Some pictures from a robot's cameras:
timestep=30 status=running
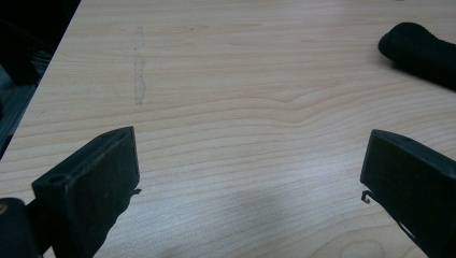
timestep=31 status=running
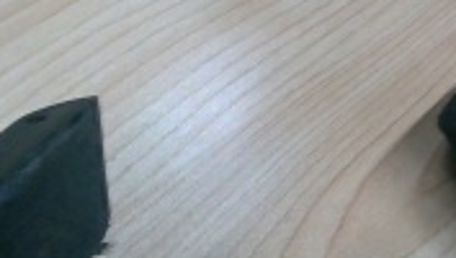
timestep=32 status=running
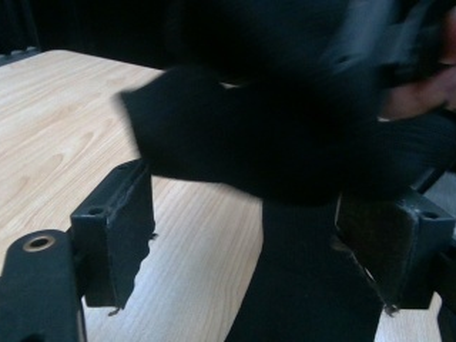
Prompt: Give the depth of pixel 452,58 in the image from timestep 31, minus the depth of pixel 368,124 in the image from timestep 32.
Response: 89 mm.

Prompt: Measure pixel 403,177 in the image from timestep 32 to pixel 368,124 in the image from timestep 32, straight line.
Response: 16 mm.

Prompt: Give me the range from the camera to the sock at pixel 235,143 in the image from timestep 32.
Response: 90 mm.

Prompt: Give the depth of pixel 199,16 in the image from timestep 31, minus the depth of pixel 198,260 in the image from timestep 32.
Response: -56 mm.

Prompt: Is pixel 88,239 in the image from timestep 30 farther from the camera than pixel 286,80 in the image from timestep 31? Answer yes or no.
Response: No.

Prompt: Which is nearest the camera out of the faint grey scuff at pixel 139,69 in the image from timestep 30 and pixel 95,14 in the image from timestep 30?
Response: The faint grey scuff at pixel 139,69 in the image from timestep 30.

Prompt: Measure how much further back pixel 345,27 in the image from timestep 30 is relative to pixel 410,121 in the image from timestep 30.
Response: 138 mm.

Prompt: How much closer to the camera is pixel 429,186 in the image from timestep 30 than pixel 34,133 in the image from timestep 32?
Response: 274 mm.

